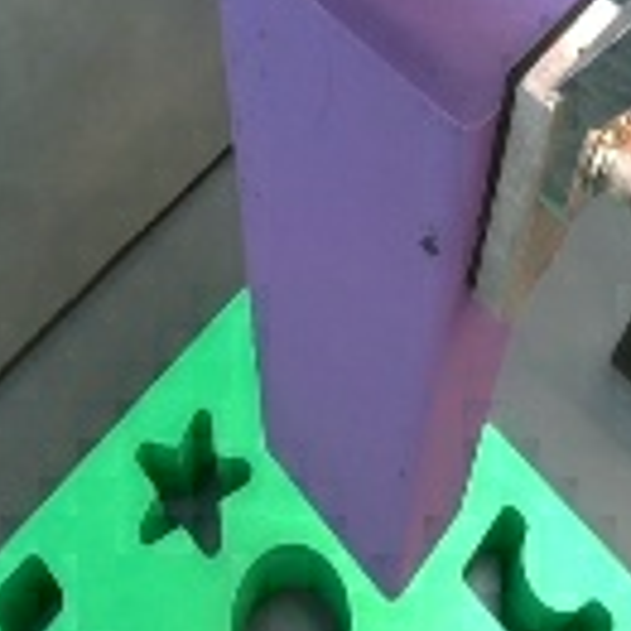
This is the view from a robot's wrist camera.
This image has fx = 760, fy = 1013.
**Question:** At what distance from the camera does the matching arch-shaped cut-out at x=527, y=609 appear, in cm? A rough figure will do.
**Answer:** 35 cm

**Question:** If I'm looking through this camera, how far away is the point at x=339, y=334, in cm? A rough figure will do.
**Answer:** 17 cm

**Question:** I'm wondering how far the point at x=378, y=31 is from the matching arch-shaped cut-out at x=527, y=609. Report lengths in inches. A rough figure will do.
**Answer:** 11 in

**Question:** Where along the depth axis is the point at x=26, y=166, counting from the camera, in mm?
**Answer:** 421 mm

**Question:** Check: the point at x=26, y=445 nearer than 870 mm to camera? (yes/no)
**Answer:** Yes

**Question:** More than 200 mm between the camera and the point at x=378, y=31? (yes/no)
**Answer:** No

